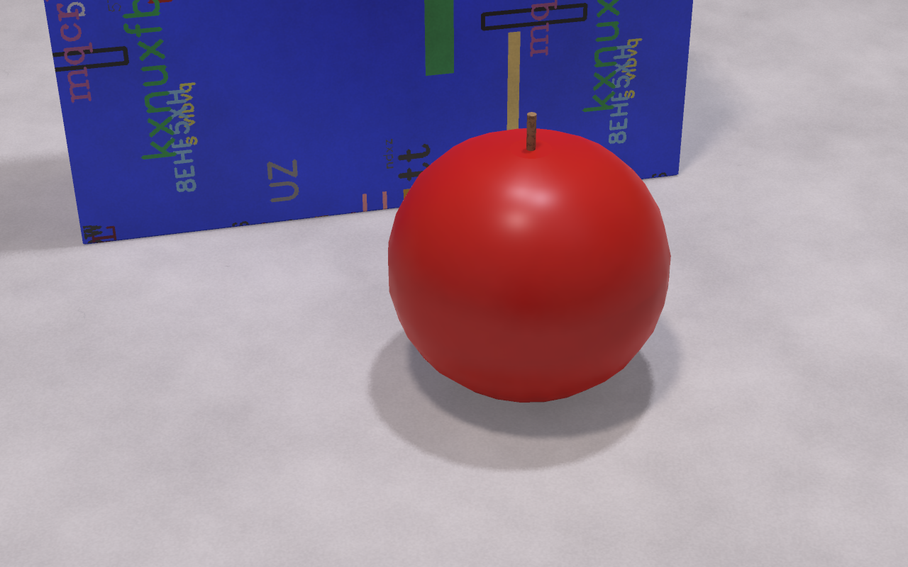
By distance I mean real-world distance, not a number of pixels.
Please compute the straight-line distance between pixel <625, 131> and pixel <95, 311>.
approx. 0.189 m
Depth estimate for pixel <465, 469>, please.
approx. 0.403 m
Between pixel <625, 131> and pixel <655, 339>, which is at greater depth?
pixel <625, 131>
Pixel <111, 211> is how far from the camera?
approx. 0.496 m
